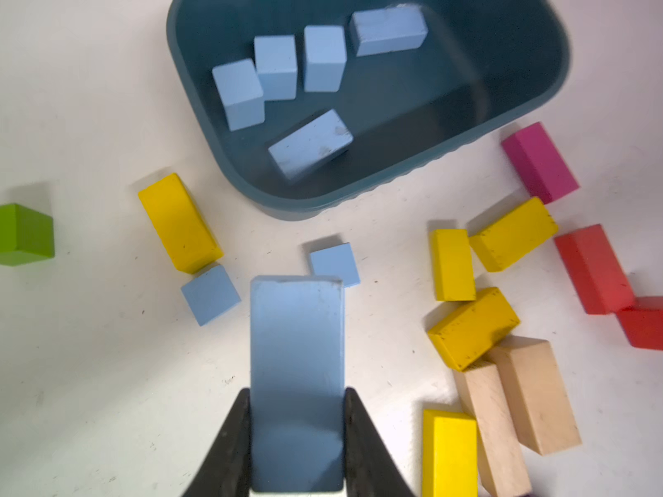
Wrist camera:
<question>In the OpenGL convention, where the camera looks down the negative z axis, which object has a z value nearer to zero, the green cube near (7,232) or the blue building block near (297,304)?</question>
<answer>the blue building block</answer>
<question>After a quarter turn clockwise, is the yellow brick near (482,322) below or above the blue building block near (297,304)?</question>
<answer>below</answer>
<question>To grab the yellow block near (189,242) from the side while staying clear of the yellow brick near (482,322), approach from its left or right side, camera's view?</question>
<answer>left</answer>
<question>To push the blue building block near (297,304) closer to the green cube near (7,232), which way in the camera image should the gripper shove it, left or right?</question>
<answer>left</answer>
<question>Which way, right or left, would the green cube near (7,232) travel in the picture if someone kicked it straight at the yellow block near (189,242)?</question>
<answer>right</answer>
